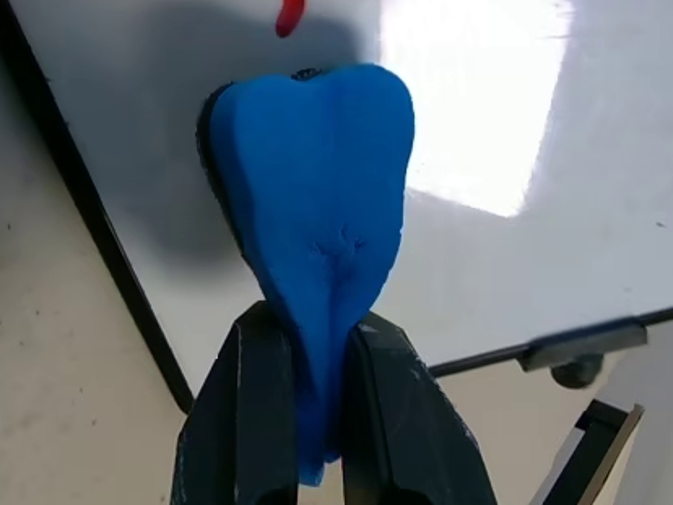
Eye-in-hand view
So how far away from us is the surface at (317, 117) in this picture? about 9.9 cm
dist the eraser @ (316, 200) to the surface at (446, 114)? about 4.4 cm
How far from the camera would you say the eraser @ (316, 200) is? about 10.3 cm
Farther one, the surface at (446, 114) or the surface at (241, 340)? the surface at (446, 114)
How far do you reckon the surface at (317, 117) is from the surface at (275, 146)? about 0.8 cm
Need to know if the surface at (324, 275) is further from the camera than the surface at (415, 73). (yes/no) no
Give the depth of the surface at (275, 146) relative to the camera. about 9.8 cm
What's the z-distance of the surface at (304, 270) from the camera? about 10.4 cm
